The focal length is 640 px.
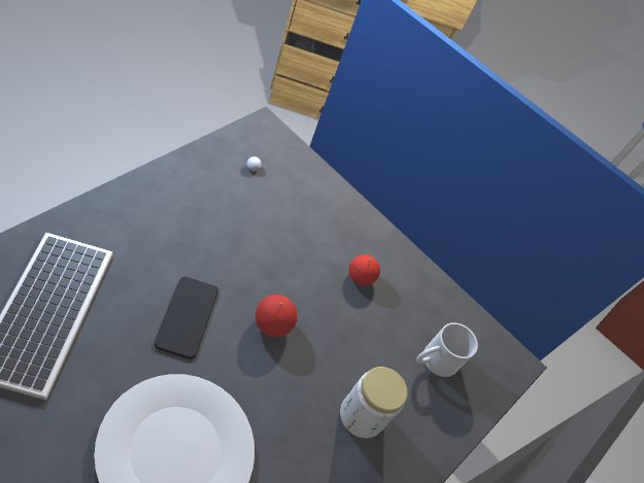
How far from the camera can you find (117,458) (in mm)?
979

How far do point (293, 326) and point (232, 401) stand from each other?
0.173 meters

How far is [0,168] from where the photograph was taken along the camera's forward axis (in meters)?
2.161

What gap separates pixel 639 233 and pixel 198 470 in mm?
973

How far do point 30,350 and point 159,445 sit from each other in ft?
0.871

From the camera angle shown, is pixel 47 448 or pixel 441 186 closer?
pixel 47 448

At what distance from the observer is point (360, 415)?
1061mm

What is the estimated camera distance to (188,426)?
1.043 metres

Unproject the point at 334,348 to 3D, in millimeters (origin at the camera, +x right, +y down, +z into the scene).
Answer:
(23, 201, 1208)

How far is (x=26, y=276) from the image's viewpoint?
1.108m

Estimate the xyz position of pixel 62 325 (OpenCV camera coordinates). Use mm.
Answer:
(-443, 145, 1070)

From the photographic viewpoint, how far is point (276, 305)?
114.5 centimetres

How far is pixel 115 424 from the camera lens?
1005 mm

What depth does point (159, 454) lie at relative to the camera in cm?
100.5

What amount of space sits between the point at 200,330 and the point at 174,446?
21.3 centimetres

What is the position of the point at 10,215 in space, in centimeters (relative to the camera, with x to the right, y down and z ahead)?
(-103.0, -8.5, 206.4)

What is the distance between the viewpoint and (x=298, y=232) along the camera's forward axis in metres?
1.347

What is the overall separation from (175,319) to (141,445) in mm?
231

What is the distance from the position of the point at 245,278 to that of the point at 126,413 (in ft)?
1.142
